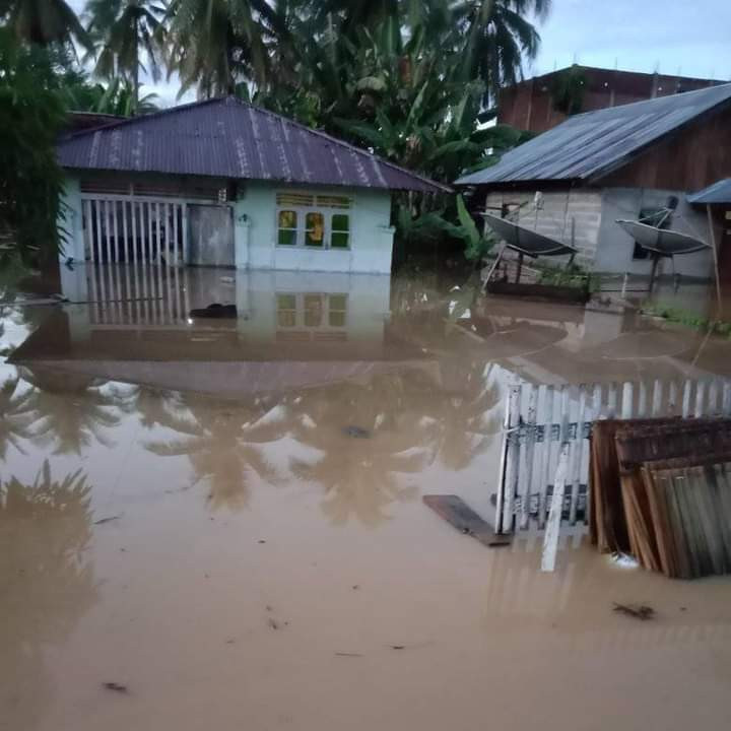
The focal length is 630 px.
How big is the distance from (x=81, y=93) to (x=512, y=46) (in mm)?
22053

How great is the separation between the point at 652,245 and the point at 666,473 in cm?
1334

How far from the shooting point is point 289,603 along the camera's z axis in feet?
11.3

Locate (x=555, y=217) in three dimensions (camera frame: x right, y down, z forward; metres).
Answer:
(5.92, -4.59, 19.47)

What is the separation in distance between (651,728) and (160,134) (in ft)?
61.9

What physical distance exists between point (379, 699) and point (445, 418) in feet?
13.3

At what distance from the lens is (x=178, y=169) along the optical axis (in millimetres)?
16734

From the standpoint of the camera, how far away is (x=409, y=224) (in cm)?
2225

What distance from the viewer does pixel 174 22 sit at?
2456 cm

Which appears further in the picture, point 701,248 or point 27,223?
point 701,248

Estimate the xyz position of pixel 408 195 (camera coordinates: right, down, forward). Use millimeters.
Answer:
(1752, -6904, 25422)

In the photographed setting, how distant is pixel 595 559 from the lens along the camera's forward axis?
4.01 meters

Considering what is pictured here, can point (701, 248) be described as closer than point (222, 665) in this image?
No

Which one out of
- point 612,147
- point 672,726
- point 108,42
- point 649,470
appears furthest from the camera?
point 108,42

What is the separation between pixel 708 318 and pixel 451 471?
10.5 m

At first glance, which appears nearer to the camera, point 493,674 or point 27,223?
point 493,674

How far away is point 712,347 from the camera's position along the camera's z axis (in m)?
10.8

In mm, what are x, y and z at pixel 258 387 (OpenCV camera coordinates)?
(-1262, 257, 7375)

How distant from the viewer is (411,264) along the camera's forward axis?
22641 mm

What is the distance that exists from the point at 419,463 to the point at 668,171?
53.4ft

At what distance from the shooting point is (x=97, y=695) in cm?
275

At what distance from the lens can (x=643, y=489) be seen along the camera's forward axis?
3830 millimetres

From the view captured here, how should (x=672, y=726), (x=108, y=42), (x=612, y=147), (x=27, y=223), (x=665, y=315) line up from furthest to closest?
(x=108, y=42) → (x=612, y=147) → (x=665, y=315) → (x=27, y=223) → (x=672, y=726)
